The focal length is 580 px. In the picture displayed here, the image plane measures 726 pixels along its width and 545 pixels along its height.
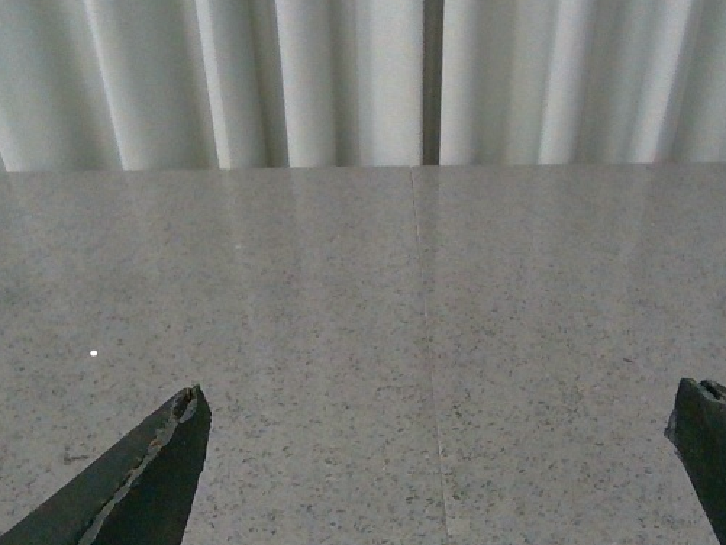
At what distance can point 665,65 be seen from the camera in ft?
2.003

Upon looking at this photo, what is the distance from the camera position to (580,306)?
0.401 meters

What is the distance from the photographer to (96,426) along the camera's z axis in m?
0.317

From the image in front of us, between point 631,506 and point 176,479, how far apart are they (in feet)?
0.800

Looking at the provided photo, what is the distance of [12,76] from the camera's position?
0.634 metres

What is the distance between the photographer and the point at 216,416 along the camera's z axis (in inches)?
12.63

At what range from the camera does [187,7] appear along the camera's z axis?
0.624 m

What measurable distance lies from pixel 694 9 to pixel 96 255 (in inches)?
24.71

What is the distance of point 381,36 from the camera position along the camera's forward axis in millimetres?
609

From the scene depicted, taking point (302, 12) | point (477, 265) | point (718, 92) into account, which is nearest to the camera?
point (477, 265)

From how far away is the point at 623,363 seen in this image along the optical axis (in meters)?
0.348

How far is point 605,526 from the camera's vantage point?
0.254 meters

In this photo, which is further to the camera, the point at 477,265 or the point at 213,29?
the point at 213,29

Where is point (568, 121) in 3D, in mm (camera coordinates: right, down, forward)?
(231, -170, 641)

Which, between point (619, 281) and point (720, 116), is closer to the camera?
point (619, 281)

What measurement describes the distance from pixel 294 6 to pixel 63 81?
28.6 centimetres

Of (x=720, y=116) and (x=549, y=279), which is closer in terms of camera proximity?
(x=549, y=279)

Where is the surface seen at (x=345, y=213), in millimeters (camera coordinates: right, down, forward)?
(-16, -55, 542)

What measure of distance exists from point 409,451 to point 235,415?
99 millimetres

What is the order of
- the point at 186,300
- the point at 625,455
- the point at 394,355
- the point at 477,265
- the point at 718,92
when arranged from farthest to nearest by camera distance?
the point at 718,92, the point at 477,265, the point at 186,300, the point at 394,355, the point at 625,455

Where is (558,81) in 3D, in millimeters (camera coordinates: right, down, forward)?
(213, -207, 620)

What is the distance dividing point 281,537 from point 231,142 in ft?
1.678

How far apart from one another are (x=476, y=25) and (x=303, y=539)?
52.2 centimetres
